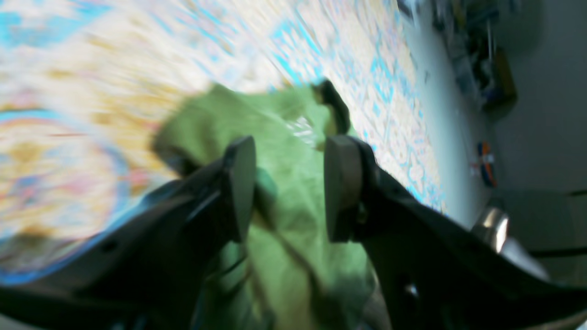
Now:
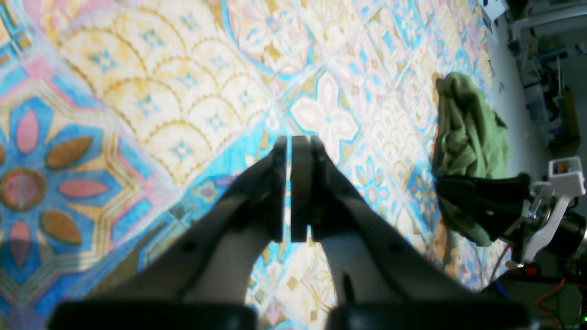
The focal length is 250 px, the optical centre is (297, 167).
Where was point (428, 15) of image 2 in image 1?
[328, 35]
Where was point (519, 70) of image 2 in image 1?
[446, 47]
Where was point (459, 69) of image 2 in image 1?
[375, 82]
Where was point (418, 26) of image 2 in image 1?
[315, 57]
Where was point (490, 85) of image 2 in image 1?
[413, 81]
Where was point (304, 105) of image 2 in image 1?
hidden
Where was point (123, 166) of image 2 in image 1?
out of view
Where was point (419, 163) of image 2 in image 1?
hidden
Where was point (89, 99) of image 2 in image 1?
out of view
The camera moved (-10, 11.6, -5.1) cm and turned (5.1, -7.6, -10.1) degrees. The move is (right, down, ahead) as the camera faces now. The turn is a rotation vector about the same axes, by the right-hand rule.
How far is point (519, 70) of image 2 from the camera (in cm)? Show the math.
In image 1: (446, 47)
Lens distortion: small
With the camera's turn undone = (446, 47) rotated by (-5.1, 7.6, 10.1) degrees = (507, 95)
Shift in y = 95 − 70 = 25 px
Pixels from centre = 95 − 167 = -72 px
Depth = (focal length × move down − pixels from centre × move ahead) / shift = (250 × 11.6 − (-72) × (-5.1)) / 25 = (2900 − 367.2) / 25 = 2532.8 / 25 = 101.3 cm
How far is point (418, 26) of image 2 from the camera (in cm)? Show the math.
In image 1: (315, 57)
Lens distortion: small
With the camera's turn undone = (315, 57) rotated by (-5.1, 7.6, 10.1) degrees = (365, 88)
Shift in y = 88 − 26 = 62 px
Pixels from centre = 88 − 167 = -79 px
Depth = (focal length × move down − pixels from centre × move ahead) / shift = (250 × 11.6 − (-79) × (-5.1)) / 62 = (2900 − 402.9) / 62 = 2497.1 / 62 = 40.3 cm
